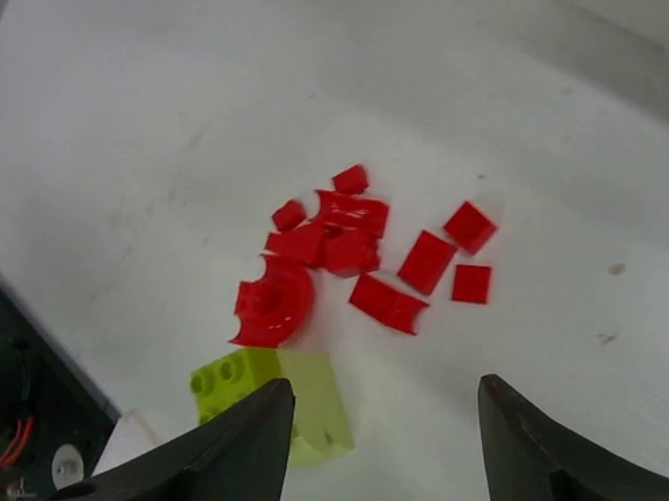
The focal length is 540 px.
If the photo were rotated 90 degrees clockwise, which would be further right: the small red lego at 383,302 or the lime-green lego at 228,379?
Answer:
The small red lego
To put a marker next to the small red lego at 383,302 on the side nearest the lime-green lego at 228,379, should it go on the right or left of the small red lego at 383,302 in the photo?
Answer:
Left
If the left half of the photo were blacked out, could you still see the lime-green lego at 228,379?
Answer:
No
